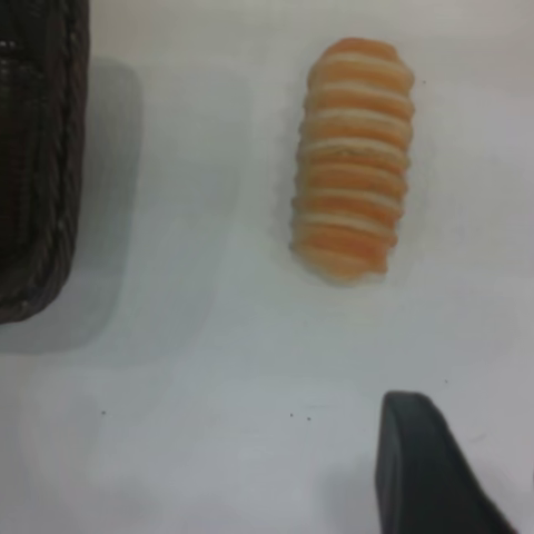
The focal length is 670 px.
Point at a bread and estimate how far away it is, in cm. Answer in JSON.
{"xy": [356, 130], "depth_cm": 37.4}
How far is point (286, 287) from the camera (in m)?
0.397
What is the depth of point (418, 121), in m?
0.420
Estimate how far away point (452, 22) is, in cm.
43.8
